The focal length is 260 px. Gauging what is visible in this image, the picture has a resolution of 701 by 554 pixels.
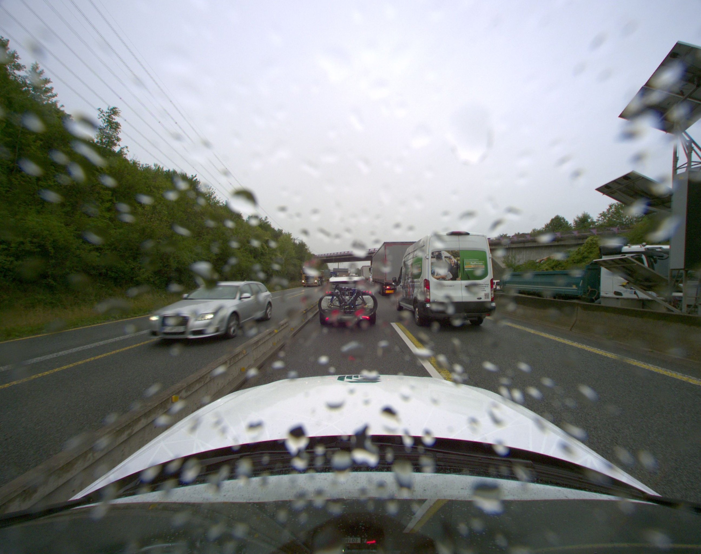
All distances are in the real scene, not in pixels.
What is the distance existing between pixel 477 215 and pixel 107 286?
59.6 ft

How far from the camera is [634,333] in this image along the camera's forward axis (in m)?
5.71

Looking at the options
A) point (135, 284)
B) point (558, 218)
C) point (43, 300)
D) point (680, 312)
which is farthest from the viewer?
point (558, 218)

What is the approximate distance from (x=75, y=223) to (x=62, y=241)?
527cm

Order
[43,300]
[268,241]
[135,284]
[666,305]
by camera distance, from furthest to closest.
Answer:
[268,241] > [135,284] > [43,300] > [666,305]

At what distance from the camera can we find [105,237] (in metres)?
14.7

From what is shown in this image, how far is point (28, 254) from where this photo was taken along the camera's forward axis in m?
10.7

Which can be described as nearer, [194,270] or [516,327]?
[516,327]

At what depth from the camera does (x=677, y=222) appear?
566 centimetres

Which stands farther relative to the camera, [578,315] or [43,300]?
[43,300]

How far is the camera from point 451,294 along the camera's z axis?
7.08 m

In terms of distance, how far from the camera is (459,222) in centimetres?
698

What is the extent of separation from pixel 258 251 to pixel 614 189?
1418 inches

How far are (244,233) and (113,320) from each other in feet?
101

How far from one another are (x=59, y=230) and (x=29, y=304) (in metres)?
3.06

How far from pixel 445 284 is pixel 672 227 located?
4.90 metres

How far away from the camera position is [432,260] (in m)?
7.20

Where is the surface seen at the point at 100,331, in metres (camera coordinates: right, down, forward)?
(-7.51, 1.63, 7.72)

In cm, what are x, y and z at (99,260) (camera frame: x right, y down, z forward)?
(-1229, -73, 1258)

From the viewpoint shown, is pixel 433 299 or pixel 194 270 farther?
pixel 194 270

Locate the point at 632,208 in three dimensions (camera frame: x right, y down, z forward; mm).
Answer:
(8077, -1936, 7645)

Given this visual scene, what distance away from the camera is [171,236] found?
21314 mm

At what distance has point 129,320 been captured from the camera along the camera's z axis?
9.95 metres
